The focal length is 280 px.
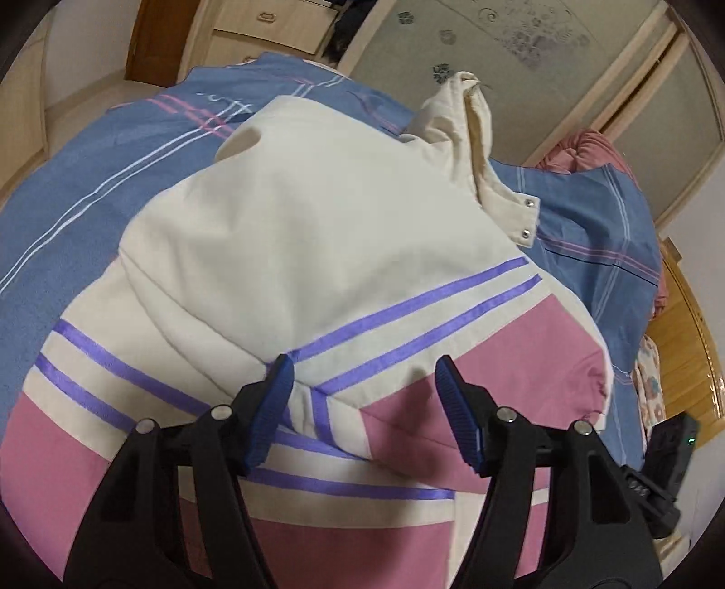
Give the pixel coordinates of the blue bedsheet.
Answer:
[90,190]

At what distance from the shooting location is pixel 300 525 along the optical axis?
0.277 ft

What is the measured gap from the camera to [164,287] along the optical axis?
0.344 feet

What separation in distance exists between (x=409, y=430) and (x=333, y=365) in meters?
0.048

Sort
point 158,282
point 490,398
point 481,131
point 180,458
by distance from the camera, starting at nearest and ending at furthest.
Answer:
point 180,458 < point 490,398 < point 158,282 < point 481,131

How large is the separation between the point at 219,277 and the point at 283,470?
0.287 feet

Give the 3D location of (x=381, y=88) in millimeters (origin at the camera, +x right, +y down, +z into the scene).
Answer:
(63, -665, 745)

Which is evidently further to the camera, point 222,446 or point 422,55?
point 422,55

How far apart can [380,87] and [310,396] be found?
3.130 ft

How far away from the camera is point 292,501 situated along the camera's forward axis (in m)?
0.090

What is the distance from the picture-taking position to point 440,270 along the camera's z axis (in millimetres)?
147

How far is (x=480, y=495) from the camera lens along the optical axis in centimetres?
13.2

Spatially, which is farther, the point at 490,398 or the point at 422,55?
the point at 422,55

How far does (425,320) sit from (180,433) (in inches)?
4.63

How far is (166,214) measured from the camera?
0.109 m

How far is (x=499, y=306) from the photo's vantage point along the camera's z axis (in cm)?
15.8

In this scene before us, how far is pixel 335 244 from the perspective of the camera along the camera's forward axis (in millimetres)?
121

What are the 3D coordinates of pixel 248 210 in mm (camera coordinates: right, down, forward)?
(-50, -35, 112)
